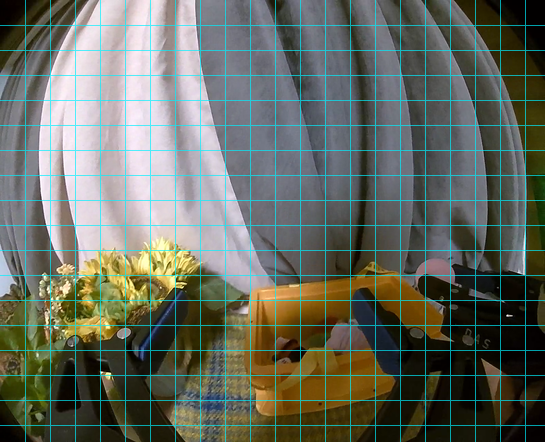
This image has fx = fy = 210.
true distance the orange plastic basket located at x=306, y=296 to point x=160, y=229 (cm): 29
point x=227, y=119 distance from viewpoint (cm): 32
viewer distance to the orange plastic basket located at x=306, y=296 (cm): 36
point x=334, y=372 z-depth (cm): 19
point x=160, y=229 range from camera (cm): 34
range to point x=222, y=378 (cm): 30
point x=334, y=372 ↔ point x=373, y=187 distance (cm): 29
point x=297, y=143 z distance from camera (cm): 29
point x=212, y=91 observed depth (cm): 31
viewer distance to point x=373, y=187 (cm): 32
